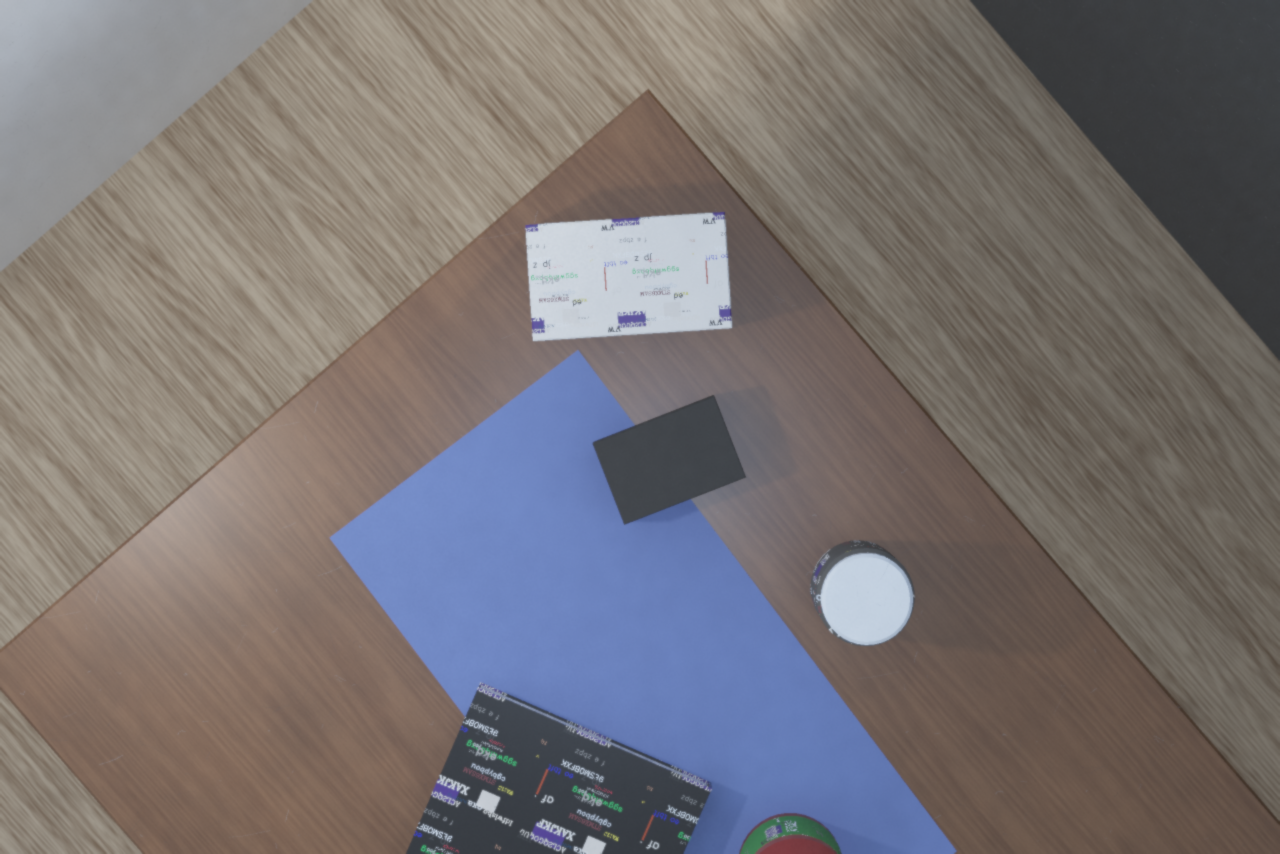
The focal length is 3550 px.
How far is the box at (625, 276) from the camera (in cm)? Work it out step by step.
Real span ≈ 12.4 cm
Endpoints: (529, 283), (728, 270)
Span in pixels = √((728 - 529)² + (283 - 270)²) = 199 px
Distance = focal length × real span / span in pixels = 3550 × 12.4 / 199 = 221.2 cm
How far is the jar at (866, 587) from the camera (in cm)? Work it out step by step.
Real span ≈ 5.9 cm
Endpoints: (827, 627), (895, 559)
Span in pixels = √((895 - 827)² + (627 - 559)²) = 96 px
Distance = focal length × real span / span in pixels = 3550 × 5.9 / 96 = 218.2 cm
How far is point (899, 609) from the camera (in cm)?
217.0
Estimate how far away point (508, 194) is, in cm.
309.4
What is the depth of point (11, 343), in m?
3.099
